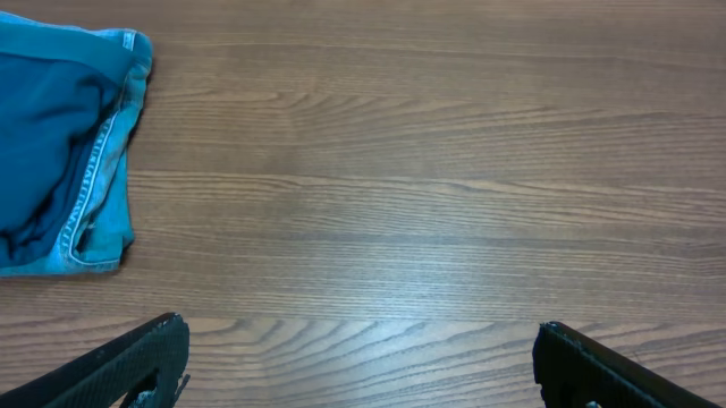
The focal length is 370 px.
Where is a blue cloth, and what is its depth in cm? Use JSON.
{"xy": [74, 69], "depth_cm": 35.2}
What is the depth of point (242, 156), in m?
0.430
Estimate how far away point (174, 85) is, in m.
0.469
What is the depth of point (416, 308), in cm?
36.8
